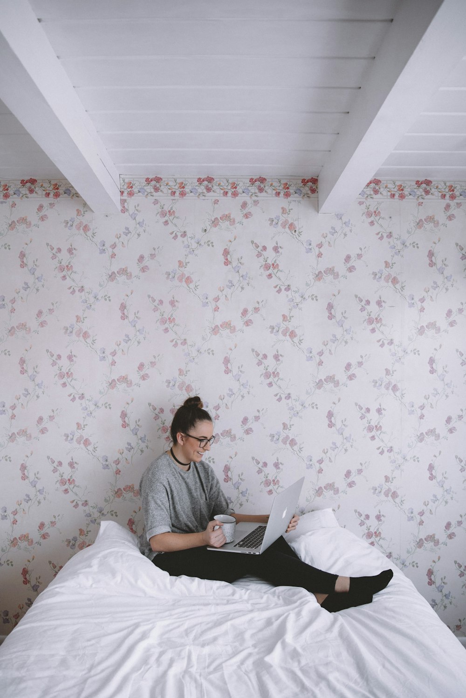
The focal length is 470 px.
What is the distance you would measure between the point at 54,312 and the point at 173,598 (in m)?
1.63

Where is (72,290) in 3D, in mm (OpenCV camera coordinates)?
(-896, -330, 2641)

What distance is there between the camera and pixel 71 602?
5.45 feet

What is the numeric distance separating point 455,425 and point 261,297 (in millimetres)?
1301

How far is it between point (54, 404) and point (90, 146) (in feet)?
4.46

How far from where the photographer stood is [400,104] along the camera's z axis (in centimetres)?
155

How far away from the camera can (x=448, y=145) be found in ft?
7.45

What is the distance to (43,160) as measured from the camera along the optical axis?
2434 millimetres

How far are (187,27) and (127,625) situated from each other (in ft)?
6.41

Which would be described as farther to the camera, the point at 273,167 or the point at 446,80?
the point at 273,167

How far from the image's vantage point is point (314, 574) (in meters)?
1.87

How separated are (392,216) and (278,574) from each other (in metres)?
1.99

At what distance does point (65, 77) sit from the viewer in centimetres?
171

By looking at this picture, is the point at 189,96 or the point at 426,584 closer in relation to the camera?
the point at 189,96

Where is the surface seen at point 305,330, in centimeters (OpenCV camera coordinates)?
(41, -11, 265)

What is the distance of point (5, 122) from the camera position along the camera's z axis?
2.03m

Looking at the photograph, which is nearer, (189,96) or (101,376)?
(189,96)

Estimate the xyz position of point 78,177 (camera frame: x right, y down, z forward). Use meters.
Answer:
(-0.71, -0.79, 2.18)

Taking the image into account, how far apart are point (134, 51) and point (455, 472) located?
255 cm

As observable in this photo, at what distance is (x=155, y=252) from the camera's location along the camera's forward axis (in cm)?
265

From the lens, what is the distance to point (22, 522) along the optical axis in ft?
8.51
